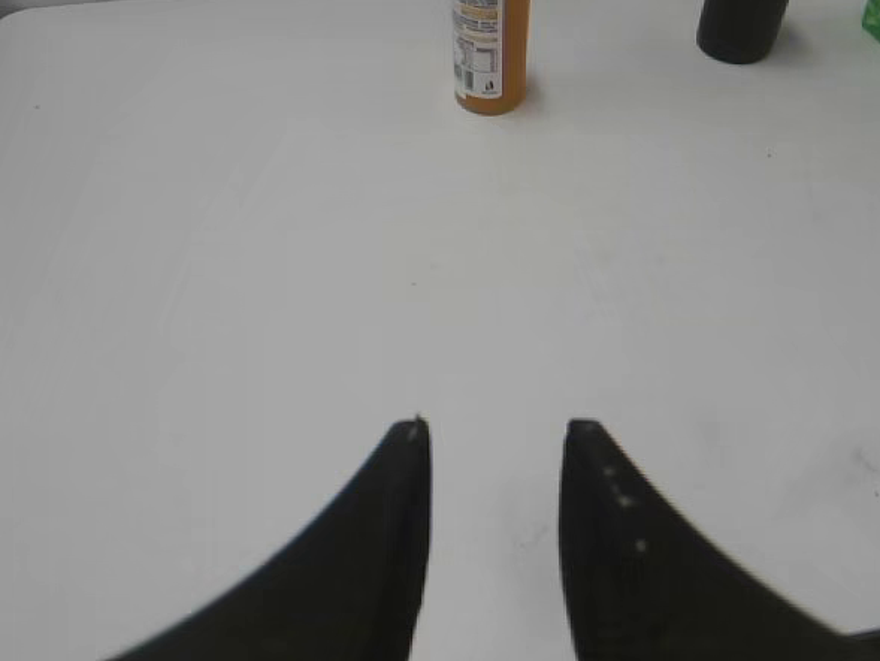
The NFC orange juice at column 489, row 26 within 0.8 m of the fingers' ends? (yes/no) yes
